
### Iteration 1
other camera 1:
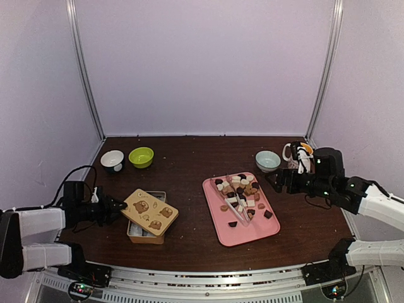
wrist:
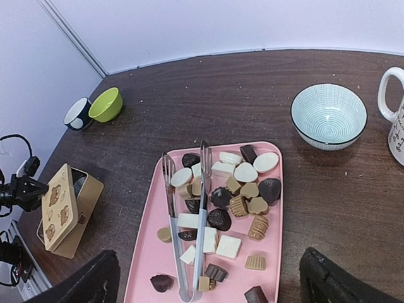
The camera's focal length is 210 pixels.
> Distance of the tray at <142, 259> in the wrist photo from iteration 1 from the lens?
0.301 m
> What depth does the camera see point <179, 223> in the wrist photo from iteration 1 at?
0.297 m

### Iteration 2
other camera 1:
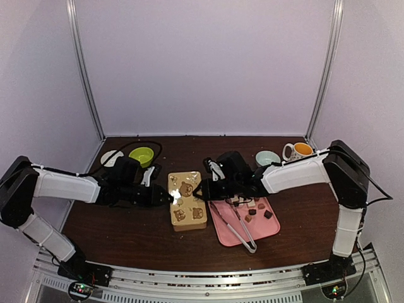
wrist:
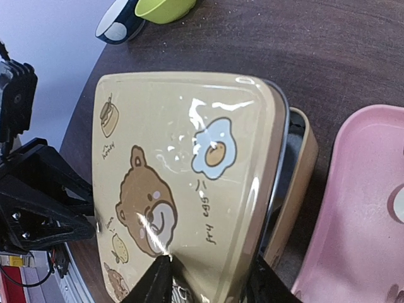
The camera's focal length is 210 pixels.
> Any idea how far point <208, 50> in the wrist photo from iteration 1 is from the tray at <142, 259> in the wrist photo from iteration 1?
0.554 m
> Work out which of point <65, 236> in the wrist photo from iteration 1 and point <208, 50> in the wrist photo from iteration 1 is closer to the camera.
point <65, 236> in the wrist photo from iteration 1
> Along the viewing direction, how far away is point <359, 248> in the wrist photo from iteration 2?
0.103 m
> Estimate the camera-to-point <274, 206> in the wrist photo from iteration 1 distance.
0.273 m
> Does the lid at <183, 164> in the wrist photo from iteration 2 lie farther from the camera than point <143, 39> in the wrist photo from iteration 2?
no
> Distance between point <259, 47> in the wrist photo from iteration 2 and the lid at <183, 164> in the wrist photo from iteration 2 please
0.163 m
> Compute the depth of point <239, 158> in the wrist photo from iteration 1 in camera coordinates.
0.318 m
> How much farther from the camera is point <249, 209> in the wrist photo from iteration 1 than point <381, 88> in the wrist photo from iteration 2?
0.153 m
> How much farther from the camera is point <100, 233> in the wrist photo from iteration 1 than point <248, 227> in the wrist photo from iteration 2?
0.298 m
